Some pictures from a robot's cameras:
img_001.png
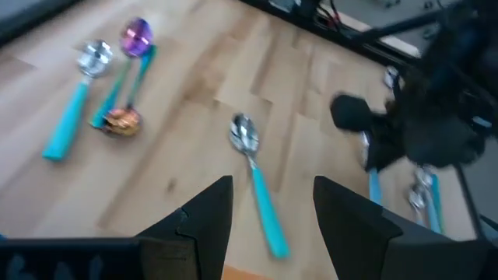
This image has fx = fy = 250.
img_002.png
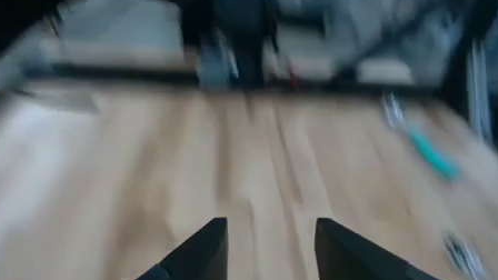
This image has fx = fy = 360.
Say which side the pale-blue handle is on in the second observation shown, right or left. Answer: Right
